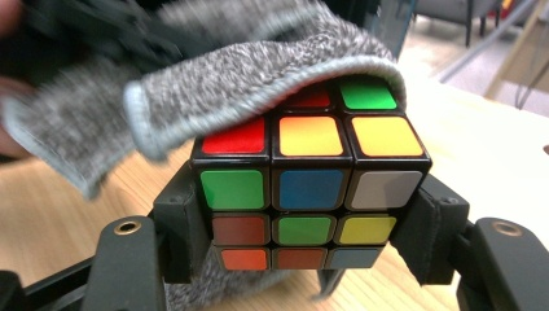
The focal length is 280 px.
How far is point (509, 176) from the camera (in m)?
0.29
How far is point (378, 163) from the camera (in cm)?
6.5
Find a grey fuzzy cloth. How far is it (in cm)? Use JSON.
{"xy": [108, 112], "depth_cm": 11.6}
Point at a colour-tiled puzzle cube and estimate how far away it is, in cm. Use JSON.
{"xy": [310, 174], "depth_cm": 6.7}
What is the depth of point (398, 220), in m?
0.08
